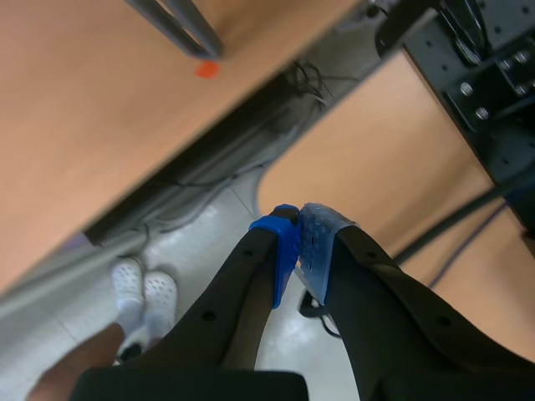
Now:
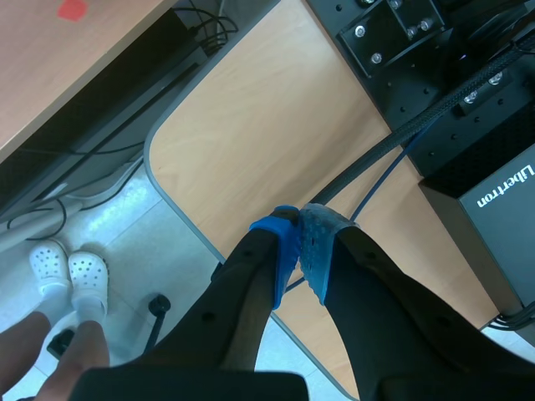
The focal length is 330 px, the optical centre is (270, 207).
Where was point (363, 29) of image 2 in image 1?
[469, 87]
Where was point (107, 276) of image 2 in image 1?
[176, 296]
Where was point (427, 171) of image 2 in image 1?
[532, 223]
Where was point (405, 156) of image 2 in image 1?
[507, 208]
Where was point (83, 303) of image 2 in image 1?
[153, 320]
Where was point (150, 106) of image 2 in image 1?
[243, 145]
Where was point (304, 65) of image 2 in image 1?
[407, 118]
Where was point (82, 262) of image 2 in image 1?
[156, 281]
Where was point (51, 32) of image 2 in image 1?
[186, 87]
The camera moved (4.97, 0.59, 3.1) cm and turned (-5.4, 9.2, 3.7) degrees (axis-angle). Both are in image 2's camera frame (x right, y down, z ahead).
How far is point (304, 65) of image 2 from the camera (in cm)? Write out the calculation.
Match in image 1: (407, 118)
Lens distortion: small
With the camera's turn undone = (407, 118) rotated by (5.4, -9.2, -3.7) degrees = (345, 82)
Parallax in x = 345 - 304 = 41 px
Pixels from centre = 345 - 270 = 75 px
Depth = (focal length · move right - pixels from centre · move ahead) / parallax = (330 · 4.97 - 75 · 3.1) / 41 = (1640.1 - 232.5) / 41 = 1407.6 / 41 = 34.3 cm
